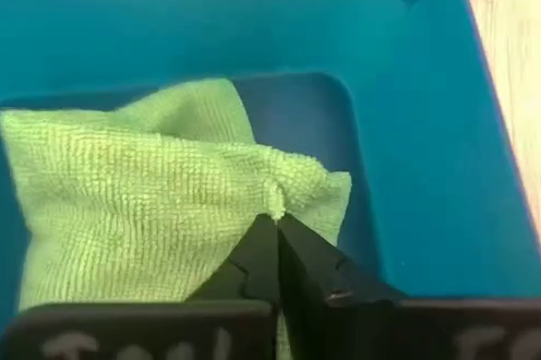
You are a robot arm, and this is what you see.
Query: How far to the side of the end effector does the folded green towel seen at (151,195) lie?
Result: To be in line with the folded green towel seen at (151,195), the fingertips should slide 3.7 centimeters to the left.
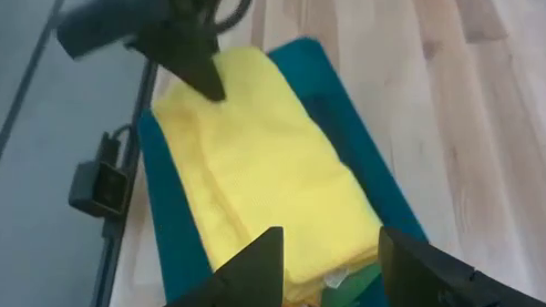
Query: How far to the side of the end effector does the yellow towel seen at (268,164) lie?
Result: To be in line with the yellow towel seen at (268,164), the fingertips should slide 3.2 centimeters to the left.
